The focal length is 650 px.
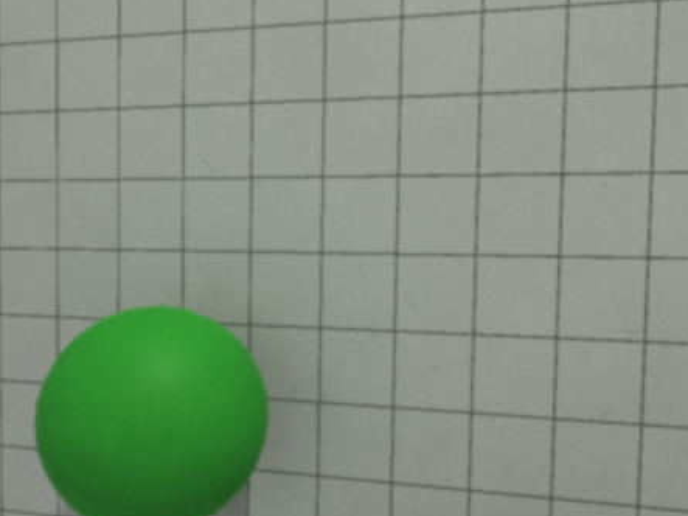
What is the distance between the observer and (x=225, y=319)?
0.223 m

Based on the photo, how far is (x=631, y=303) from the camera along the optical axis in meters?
0.196

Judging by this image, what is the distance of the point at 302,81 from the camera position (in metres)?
0.218

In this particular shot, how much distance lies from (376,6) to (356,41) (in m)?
0.012

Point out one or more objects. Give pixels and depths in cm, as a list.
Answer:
- ball (151, 420): 16.0 cm

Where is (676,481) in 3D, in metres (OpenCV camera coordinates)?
(0.099, 0.066, 0.192)

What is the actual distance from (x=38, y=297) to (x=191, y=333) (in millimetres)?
94

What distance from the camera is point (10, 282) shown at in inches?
9.52

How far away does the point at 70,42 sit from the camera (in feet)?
0.776

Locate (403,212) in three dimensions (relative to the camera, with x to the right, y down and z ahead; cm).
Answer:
(1.9, -1.5, 21.0)

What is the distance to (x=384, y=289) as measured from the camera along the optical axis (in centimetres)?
21.2

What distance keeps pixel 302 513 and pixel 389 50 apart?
15.6 cm

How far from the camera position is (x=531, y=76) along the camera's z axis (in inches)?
7.96

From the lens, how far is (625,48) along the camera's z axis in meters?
0.197
